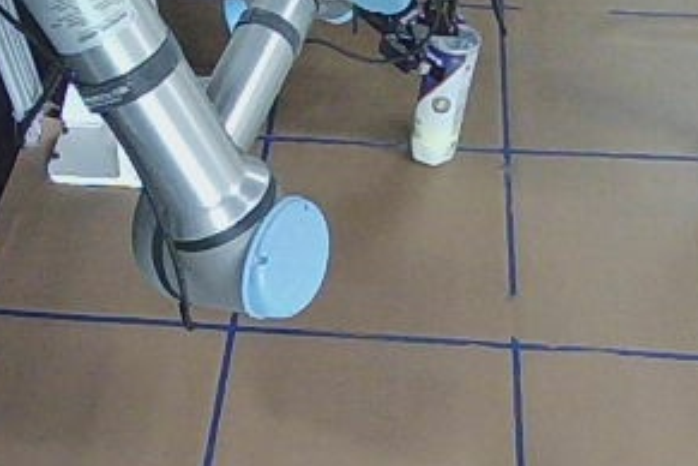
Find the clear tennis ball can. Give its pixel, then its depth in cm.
(452, 54), 129.2 cm
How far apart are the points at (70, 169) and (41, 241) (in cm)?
14.2
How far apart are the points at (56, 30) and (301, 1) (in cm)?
41.7
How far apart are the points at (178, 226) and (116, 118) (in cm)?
11.5
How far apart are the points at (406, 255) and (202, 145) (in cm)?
61.6
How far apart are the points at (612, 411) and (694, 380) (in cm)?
12.9
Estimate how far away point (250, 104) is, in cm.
97.9
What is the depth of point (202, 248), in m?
0.80
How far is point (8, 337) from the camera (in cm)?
124.2
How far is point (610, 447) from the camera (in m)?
1.15
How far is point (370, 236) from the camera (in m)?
1.35
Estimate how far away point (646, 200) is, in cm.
140.2
